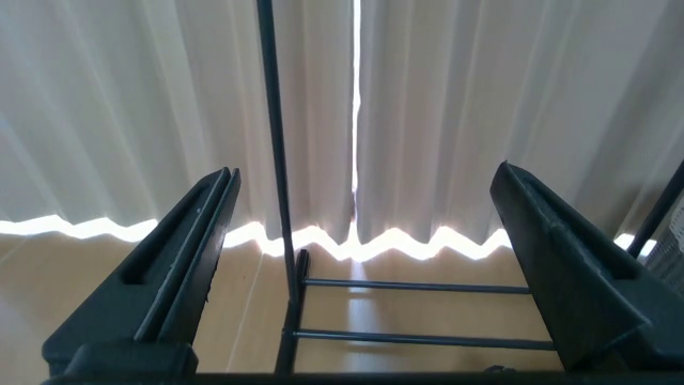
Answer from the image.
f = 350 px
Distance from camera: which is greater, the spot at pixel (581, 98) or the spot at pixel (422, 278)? It's the spot at pixel (422, 278).
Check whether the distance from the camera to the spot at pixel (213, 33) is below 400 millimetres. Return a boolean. False
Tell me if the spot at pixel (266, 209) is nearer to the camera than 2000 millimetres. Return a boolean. True
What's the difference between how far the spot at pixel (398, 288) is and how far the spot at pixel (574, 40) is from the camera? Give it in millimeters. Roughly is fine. My estimate is 219 millimetres.
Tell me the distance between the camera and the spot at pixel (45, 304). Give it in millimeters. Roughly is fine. 938 millimetres, roughly.
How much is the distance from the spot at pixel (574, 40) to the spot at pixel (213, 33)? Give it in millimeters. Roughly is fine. That's roughly 781 millimetres.
